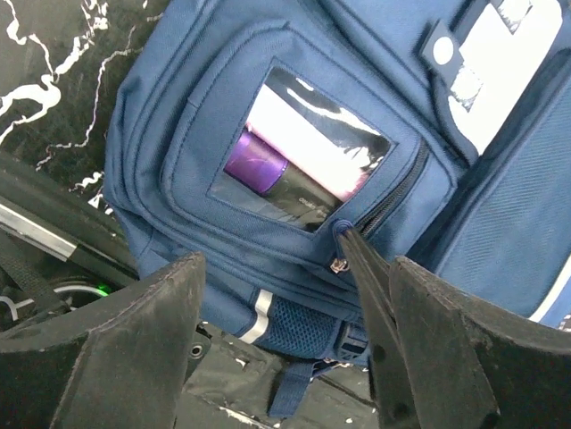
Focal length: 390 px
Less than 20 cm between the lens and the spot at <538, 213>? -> nope
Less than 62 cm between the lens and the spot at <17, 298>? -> yep
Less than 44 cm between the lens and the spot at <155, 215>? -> yep
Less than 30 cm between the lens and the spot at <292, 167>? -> yep
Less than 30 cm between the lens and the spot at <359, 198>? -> yep
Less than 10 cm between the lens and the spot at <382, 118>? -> nope
